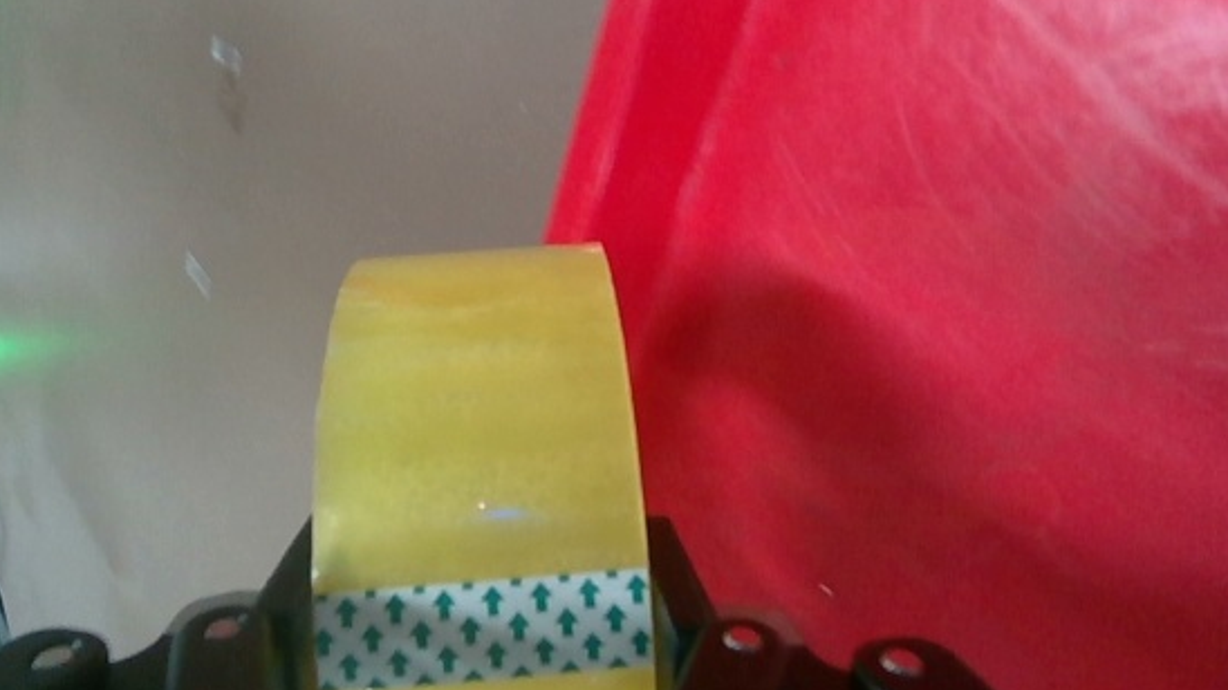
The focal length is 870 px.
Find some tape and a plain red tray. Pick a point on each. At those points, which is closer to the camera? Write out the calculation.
Tape: pixel (480, 552), depth: about 12.5 cm
Plain red tray: pixel (919, 169), depth: about 20.0 cm
Depths: 12.5 < 20.0
Closer to the camera: tape
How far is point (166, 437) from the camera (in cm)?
55.1
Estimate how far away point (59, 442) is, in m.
0.729
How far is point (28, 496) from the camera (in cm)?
82.9
